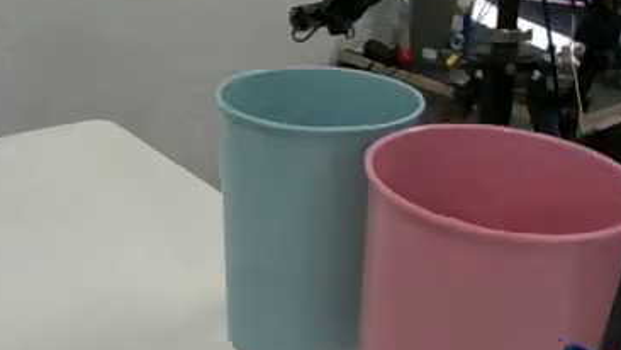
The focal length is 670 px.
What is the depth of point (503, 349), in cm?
35.6
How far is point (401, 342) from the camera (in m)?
0.389
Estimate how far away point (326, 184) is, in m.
0.473
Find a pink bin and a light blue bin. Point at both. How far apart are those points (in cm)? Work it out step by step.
Pink bin: at (491, 325), depth ≈ 35.1 cm
Light blue bin: at (309, 238), depth ≈ 49.4 cm
Gap across the image ≈ 10.1 cm
Depth gap = 49.4 − 35.1 = 14.3 cm
Total distance = √(gap across the image² + depth gap²) = √(10.1² + 14.3²) = 17.5 cm
